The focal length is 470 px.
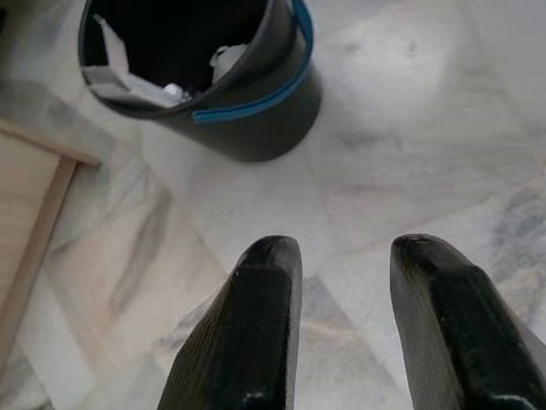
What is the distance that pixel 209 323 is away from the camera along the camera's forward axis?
67mm

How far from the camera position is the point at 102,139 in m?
1.020

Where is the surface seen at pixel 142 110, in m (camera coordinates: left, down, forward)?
(0.166, -0.121, 0.615)

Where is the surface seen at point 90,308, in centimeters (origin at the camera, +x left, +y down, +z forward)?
(35.3, 20.1, 93.3)

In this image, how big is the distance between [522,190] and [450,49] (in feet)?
0.877

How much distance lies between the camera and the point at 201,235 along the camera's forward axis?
34.33 inches

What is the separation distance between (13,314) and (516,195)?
940 millimetres

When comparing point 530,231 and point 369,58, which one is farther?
point 369,58

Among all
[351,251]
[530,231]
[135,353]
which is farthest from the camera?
[135,353]

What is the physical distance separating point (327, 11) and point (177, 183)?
0.431m

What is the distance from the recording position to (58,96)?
43.60 inches

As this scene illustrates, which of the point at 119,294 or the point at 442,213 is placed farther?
the point at 119,294

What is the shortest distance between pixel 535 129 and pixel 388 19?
1.054 ft

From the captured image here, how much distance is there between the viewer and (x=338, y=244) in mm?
764

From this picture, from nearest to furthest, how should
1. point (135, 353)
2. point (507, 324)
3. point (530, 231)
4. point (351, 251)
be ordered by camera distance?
point (507, 324) < point (530, 231) < point (351, 251) < point (135, 353)

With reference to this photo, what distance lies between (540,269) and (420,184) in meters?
0.214

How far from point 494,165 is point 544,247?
14.1 cm

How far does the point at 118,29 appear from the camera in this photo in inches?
28.60

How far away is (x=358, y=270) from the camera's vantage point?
2.426ft

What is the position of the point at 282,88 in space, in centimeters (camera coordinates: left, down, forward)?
(-1.3, -15.1, 61.2)

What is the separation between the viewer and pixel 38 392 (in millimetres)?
940

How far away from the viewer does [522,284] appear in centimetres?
63.5
